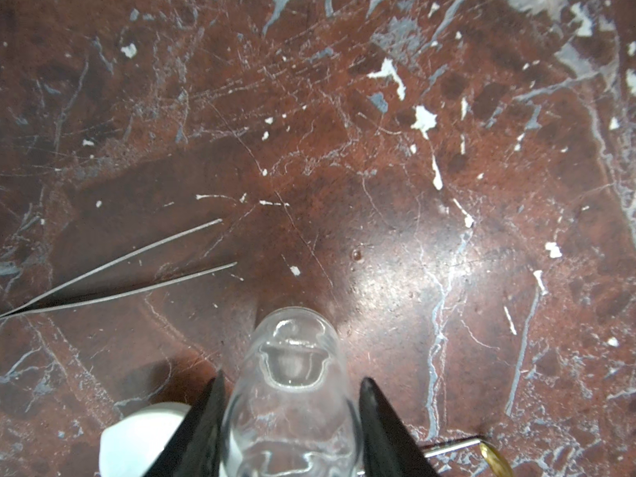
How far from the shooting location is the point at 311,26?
0.365 ft

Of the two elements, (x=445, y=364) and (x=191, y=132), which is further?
(x=445, y=364)

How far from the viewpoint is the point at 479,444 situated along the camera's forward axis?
6.13 inches

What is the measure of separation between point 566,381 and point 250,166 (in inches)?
7.28

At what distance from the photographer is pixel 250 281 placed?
0.132 metres

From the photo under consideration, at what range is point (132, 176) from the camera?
0.119 m

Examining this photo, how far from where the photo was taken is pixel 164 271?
12.9 cm

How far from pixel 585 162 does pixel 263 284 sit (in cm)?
14.9

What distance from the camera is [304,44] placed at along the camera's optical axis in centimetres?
11.2

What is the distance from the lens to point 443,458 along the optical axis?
15.7 centimetres

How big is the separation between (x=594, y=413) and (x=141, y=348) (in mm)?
236

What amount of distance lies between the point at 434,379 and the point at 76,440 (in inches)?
8.05

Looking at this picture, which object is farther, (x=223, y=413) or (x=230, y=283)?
(x=230, y=283)

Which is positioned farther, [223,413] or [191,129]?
[191,129]

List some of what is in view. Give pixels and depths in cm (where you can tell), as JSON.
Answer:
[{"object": "small clear jar", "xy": [291, 418]}, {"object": "small white round dish", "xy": [139, 440], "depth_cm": 12.5}, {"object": "desk", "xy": [411, 164], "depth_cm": 12.4}]

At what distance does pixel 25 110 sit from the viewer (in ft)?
0.364

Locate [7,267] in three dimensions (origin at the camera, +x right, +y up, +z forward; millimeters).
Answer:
(-158, -14, 125)

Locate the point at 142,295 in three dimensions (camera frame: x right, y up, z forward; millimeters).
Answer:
(-89, -27, 131)
